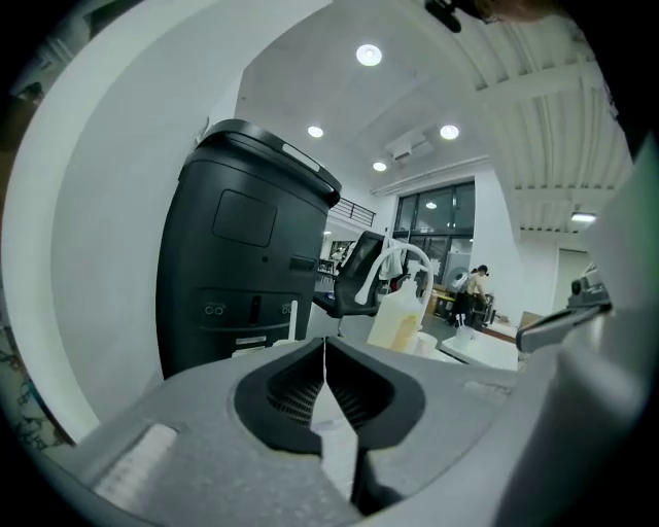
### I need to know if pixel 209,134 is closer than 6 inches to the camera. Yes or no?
no

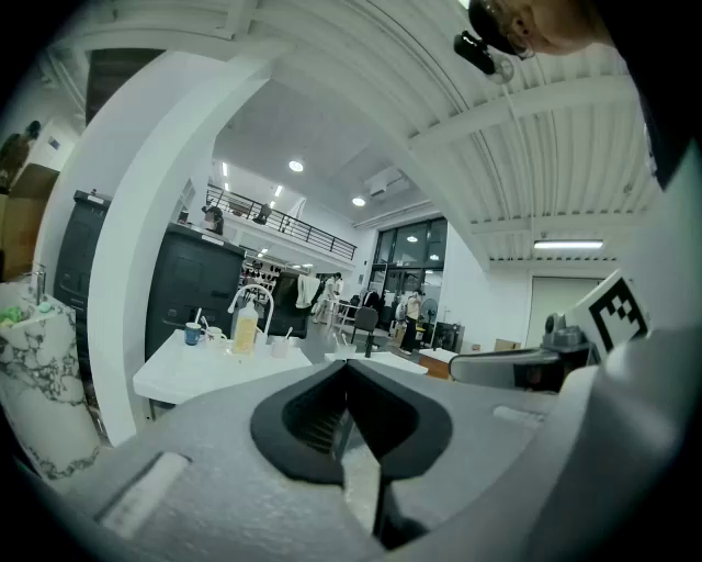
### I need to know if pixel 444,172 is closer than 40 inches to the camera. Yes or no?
no

